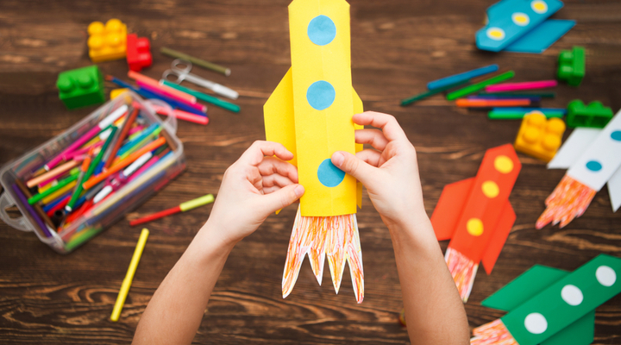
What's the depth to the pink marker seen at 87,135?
0.630 m
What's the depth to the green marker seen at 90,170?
0.602 m
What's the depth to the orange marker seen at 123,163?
0.610 m
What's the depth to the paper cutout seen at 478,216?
0.600 m
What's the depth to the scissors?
0.682 m
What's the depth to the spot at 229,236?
0.443 m
